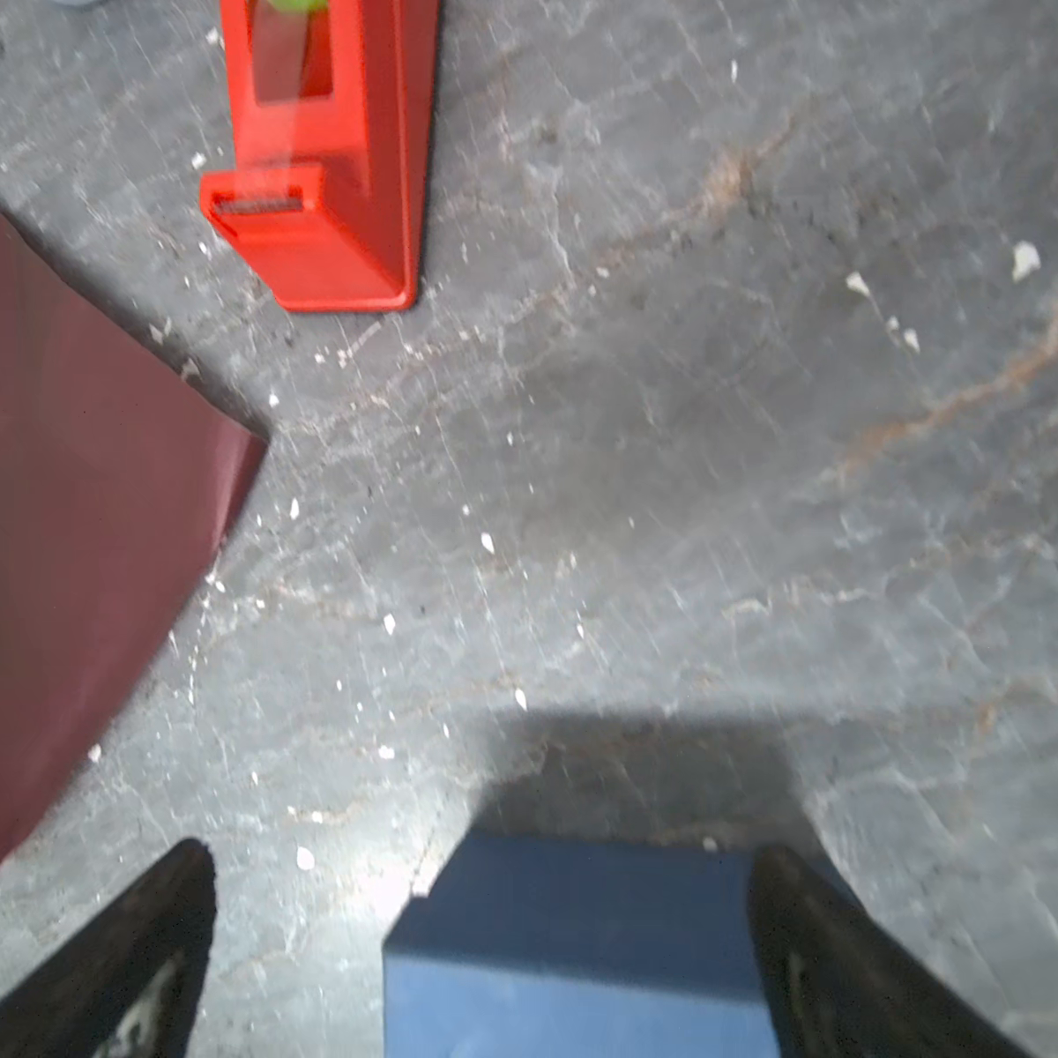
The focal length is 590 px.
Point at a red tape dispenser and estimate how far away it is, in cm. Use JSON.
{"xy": [313, 207], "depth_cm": 17.9}
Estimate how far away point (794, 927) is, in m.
0.09
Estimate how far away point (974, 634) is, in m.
0.19
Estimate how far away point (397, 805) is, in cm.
23.4
